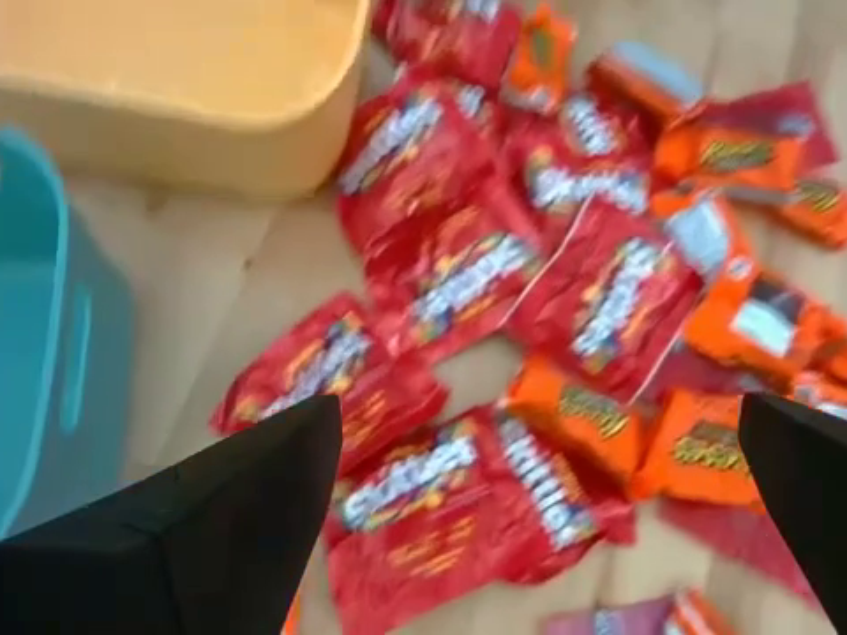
Do you know how far the fingertips are from the yellow bin @ [179, 60]? 0.280 m.
How far would my fingertips travel in a straight line to get to the red candy packet @ [611, 293]? 0.153 m.
Camera-to-teal bin @ [27, 307] range? 0.237 m.
